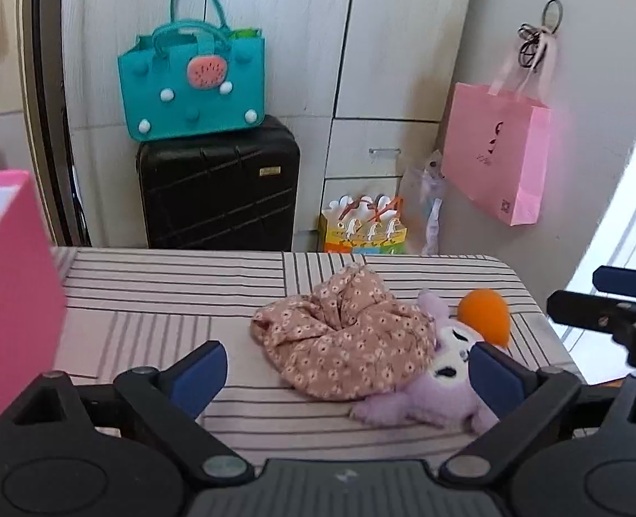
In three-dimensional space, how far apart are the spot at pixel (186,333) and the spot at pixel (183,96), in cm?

63.2cm

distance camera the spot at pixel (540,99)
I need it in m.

I'd estimate 0.731m.

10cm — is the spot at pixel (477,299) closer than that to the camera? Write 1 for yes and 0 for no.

0

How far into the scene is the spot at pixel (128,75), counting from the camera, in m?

0.682m or so.

